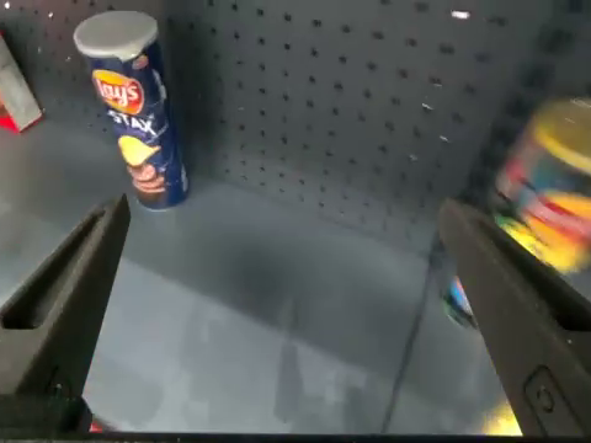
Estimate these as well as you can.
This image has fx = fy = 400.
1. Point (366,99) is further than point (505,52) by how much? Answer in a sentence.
I'd say 6.4 centimetres.
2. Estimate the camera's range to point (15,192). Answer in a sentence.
The depth is 46.6 centimetres.
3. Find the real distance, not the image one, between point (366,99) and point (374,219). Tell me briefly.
Roughly 14.1 centimetres in a straight line.
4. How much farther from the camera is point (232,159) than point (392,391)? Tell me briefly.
By about 10.0 centimetres.
